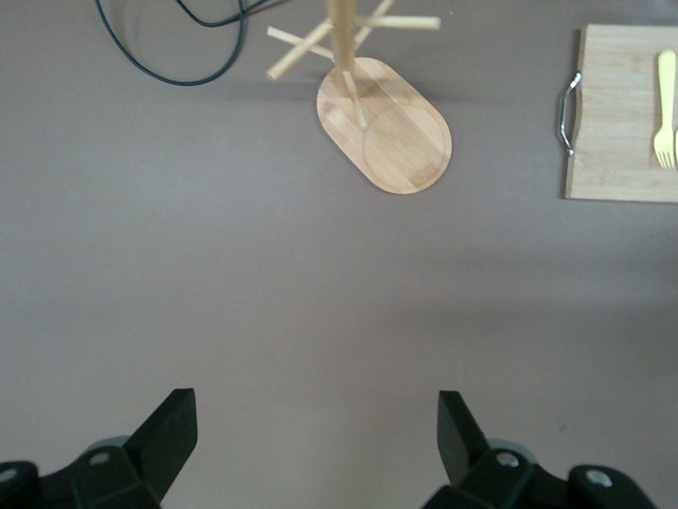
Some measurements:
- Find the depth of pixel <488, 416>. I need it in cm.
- ~64.5 cm
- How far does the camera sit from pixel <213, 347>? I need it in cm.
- ~64.3 cm
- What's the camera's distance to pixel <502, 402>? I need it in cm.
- ~64.2 cm
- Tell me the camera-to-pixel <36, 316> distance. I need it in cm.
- ~64.4 cm
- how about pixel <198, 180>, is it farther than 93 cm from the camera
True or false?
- false
